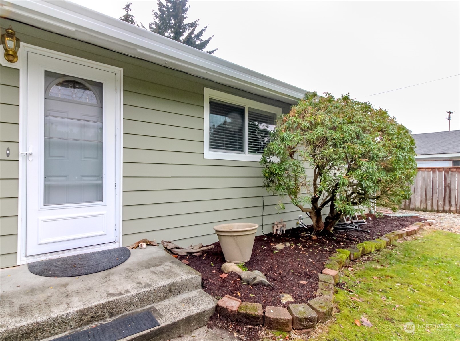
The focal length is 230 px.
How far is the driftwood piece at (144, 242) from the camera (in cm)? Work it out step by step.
Endpoints: (126, 247), (157, 243)
True size ≈ 38.0 cm
Size in pixels = sqrt((157 - 126)^2 + (247 - 243)^2) = 31 px
Depth = focal length * true size / size in pixels = 230 * 38.0 / 31 = 281.9 cm
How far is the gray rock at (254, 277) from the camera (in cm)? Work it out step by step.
Endpoints: (240, 274), (272, 287)
True size ≈ 35.2 cm
Size in pixels = sqrt((272 - 240)^2 + (287 - 274)^2) = 35 px
Depth = focal length * true size / size in pixels = 230 * 35.2 / 35 = 231.3 cm
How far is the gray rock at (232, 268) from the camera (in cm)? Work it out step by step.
Endpoints: (221, 268), (243, 270)
True size ≈ 24.7 cm
Size in pixels = sqrt((243 - 221)^2 + (270 - 268)^2) = 22 px
Depth = focal length * true size / size in pixels = 230 * 24.7 / 22 = 258.2 cm
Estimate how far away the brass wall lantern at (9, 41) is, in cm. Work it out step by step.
Endpoints: (9, 25), (17, 61)
True size ≈ 32.9 cm
Size in pixels = sqrt((17 - 9)^2 + (61 - 25)^2) = 37 px
Depth = focal length * true size / size in pixels = 230 * 32.9 / 37 = 204.5 cm
